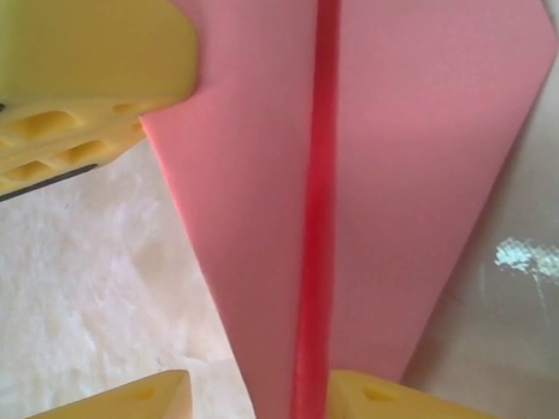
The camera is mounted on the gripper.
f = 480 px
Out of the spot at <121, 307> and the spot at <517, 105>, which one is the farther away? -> The spot at <121, 307>.
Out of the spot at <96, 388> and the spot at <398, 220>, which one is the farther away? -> The spot at <96, 388>.
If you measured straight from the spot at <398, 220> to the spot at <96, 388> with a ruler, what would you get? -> 18.5 centimeters.
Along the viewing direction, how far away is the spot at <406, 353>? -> 12.1 centimeters.
